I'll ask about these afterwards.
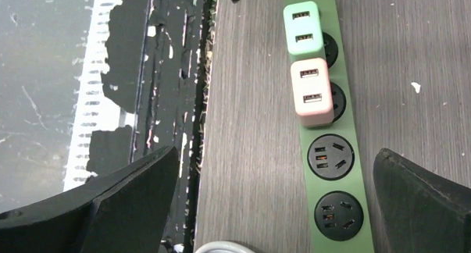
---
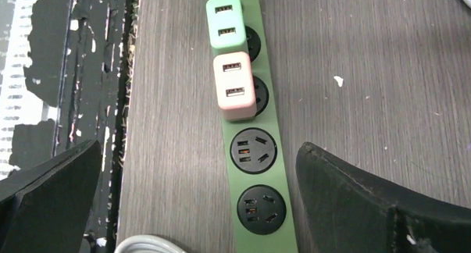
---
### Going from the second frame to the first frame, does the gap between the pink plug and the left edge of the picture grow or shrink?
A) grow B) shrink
A

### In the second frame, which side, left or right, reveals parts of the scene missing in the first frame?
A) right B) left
A

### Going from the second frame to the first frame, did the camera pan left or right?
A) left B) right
A

